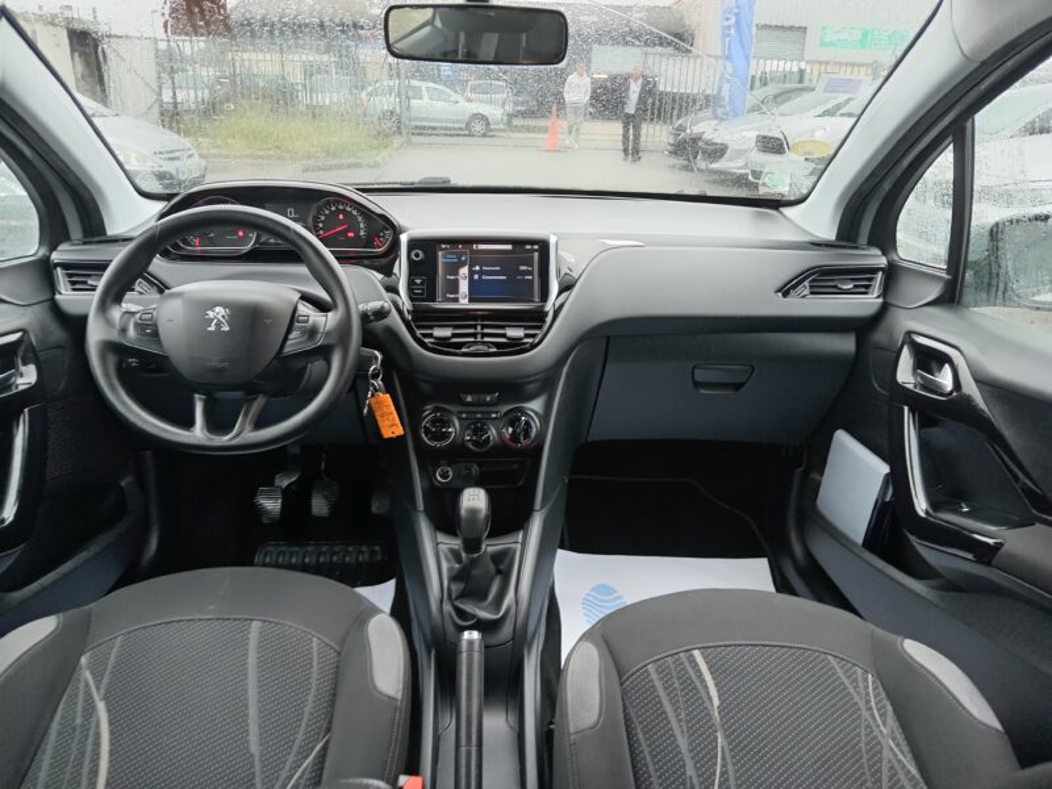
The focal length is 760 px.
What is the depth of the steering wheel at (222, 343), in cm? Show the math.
Opposite edges: (84, 331), (361, 331)
True span ≈ 36.8 cm
Apparent span = 361 - 84 = 277 px
Depth = focal length * true span / apparent span = 760 * 36.8 / 277 = 101.0 cm
